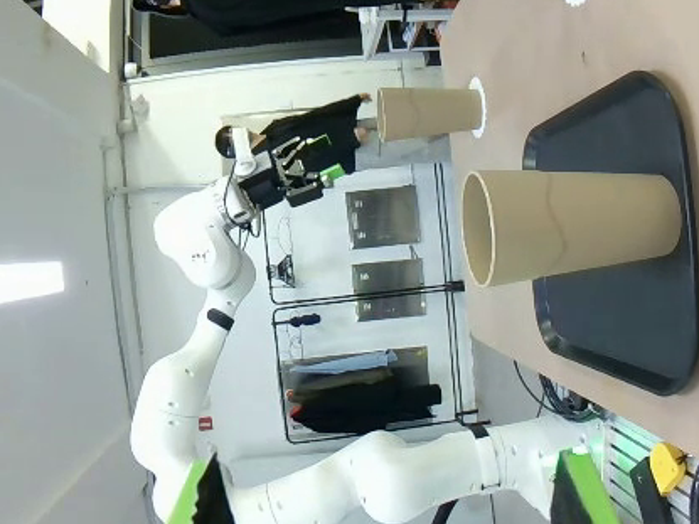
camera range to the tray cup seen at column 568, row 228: 40.6 cm.
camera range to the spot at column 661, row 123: 43.2 cm.
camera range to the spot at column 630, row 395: 52.4 cm.
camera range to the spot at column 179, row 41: 481.1 cm.
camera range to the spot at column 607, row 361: 56.0 cm.
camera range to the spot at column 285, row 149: 98.2 cm.
